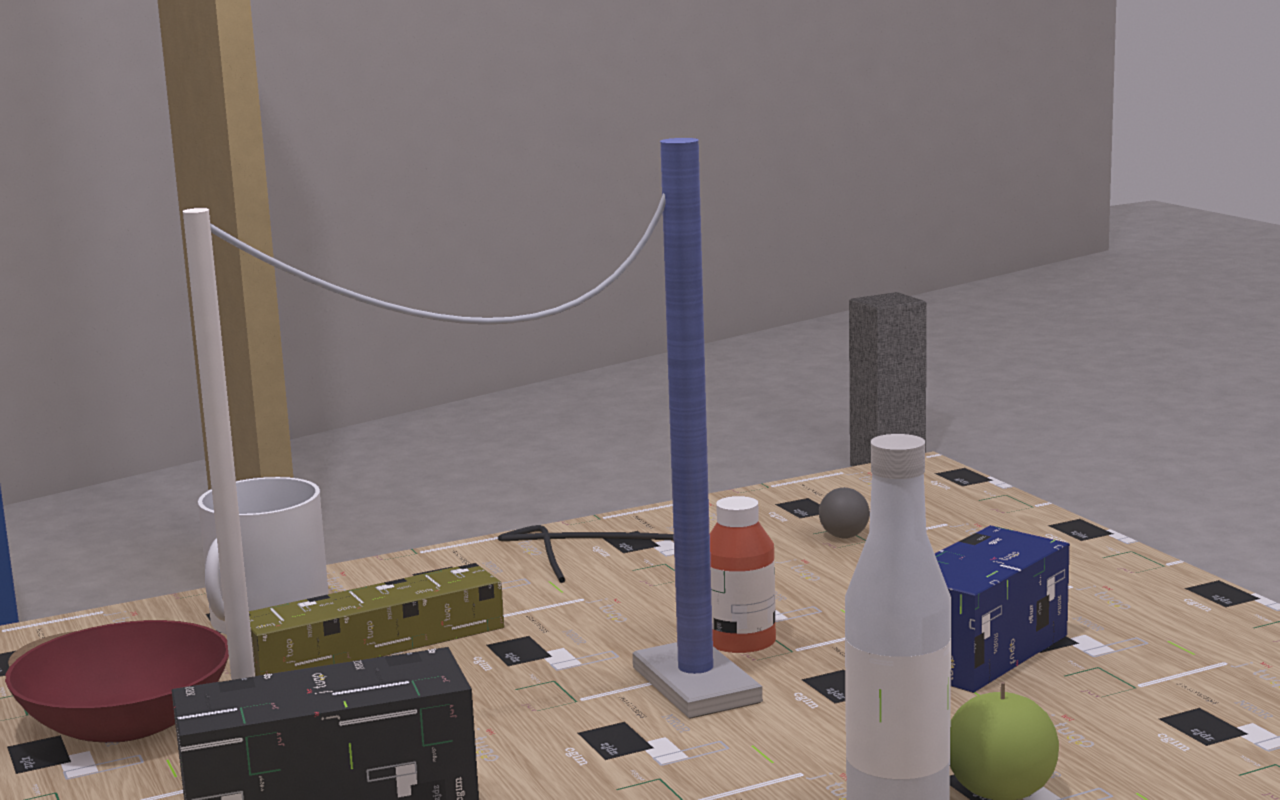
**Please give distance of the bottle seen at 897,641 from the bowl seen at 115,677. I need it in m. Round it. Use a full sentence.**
Measured in 3D, the distance from the bottle seen at 897,641 to the bowl seen at 115,677 is 0.6 metres.

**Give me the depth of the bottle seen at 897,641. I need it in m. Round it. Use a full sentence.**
Looking through the camera, the bottle seen at 897,641 is about 1.0 metres away.

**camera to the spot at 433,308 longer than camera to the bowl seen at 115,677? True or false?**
true

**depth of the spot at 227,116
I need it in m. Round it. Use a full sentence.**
From the lens, the spot at 227,116 is about 3.1 metres away.

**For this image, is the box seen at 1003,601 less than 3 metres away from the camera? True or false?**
true

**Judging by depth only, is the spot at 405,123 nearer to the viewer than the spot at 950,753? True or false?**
false

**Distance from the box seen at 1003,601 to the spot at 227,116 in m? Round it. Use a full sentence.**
The vector from the spot at 227,116 to the box seen at 1003,601 has a length of 2.1 metres.

